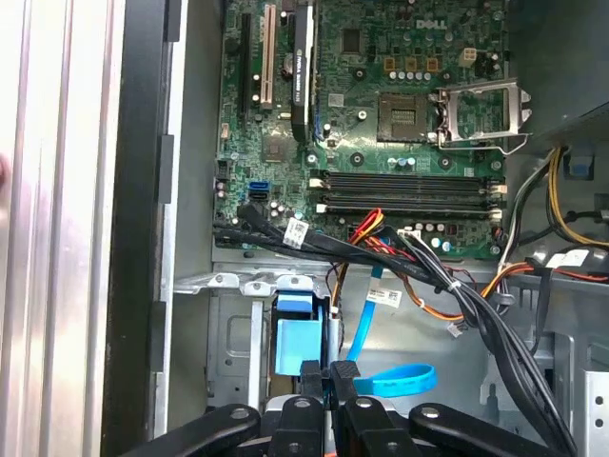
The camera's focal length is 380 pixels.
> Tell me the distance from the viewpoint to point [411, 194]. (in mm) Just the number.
316
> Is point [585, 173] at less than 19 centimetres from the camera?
no
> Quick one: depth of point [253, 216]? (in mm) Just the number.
267
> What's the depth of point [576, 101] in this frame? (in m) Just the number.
0.244
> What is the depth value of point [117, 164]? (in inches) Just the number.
6.6
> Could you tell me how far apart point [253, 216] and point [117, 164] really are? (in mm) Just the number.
113
